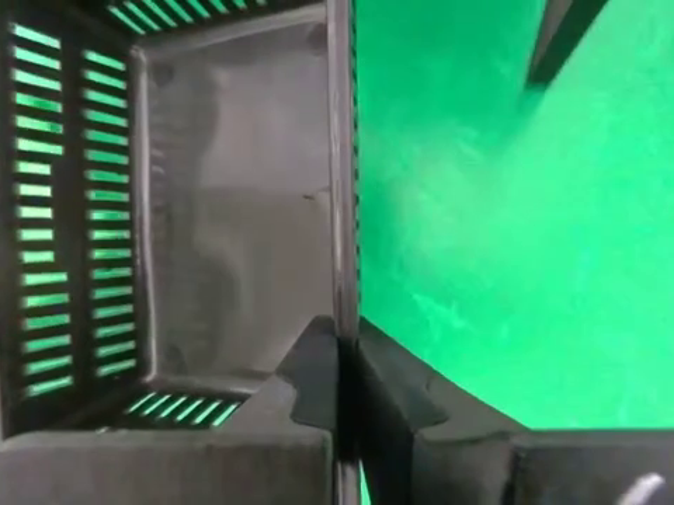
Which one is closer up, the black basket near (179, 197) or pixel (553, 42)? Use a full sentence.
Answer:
Looking at the black basket near (179, 197) and pixel (553, 42), what sits nearer the lens is the black basket near (179, 197).
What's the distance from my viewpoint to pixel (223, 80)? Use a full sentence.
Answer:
Relative to the camera, pixel (223, 80) sits at a depth of 0.17m.
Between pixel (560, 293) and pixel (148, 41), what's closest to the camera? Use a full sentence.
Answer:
Of pixel (560, 293) and pixel (148, 41), the shallower in depth is pixel (148, 41).
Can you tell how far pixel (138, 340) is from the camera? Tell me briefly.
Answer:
The range from the camera to pixel (138, 340) is 0.17m.
